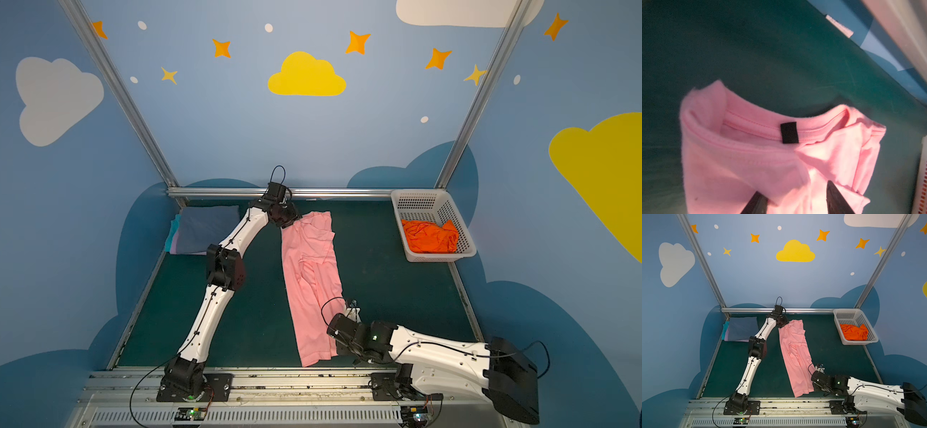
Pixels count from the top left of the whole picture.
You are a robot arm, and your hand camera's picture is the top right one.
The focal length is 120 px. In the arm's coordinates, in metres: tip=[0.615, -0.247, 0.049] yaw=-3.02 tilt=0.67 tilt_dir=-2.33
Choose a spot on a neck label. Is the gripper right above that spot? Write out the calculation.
Neck label: at (789, 132)
Going straight down, the gripper lands at: (780, 162)
Offset right in the image ≈ 0.007 m
Offset up in the image ≈ 0.029 m
Image right, in the arm's axes = (cos(yaw), sin(yaw)) = (cos(-3.02), sin(-3.02)) = (-0.993, -0.121)
Image up, in the arm's axes = (-sin(yaw), cos(yaw)) = (0.121, -0.993)
Move = offset right * image right + offset up * image up = 0.007 * (-0.993, -0.121) + 0.029 * (0.121, -0.993) = (-0.003, -0.030) m
Target = tip + move = (0.615, -0.247) + (-0.003, -0.030) = (0.612, -0.277) m
Length of the move = sqrt((-0.003)^2 + (-0.030)^2) = 0.030 m
Lined up (within 0.02 m)? 0.030 >= 0.02, so no
